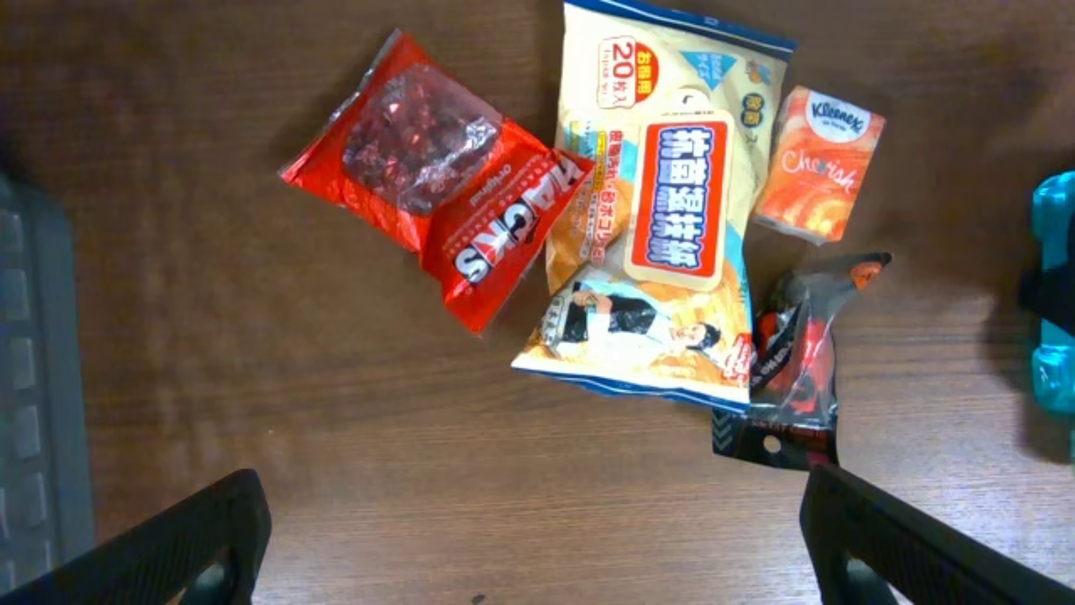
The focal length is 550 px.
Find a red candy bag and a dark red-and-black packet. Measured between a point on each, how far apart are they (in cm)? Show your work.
Red candy bag: at (420, 158), depth ~ 30.0 cm
Dark red-and-black packet: at (781, 436), depth ~ 31.9 cm
Difference in the image plane ~ 26.1 cm
Depth difference = 31.9 - 30.0 = 1.9 cm
Straight-line distance = sqrt(difference in the image plane**2 + depth difference**2) = sqrt(26.1**2 + 1.9**2) = 26.2 cm
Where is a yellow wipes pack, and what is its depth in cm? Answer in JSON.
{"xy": [674, 74], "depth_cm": 29.5}
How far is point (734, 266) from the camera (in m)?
0.28
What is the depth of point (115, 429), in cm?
34.1
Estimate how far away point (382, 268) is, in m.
0.34
